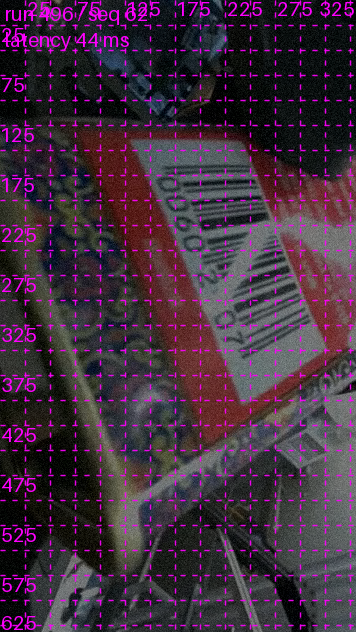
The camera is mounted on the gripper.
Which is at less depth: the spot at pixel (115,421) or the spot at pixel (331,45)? the spot at pixel (115,421)
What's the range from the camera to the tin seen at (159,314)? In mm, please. about 51 millimeters
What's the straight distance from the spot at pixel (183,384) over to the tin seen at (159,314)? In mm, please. about 11 millimeters
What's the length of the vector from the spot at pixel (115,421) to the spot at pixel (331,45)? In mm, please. about 76 millimeters
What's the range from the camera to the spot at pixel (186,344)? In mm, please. about 51 millimeters
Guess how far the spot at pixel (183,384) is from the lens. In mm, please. about 50 millimeters
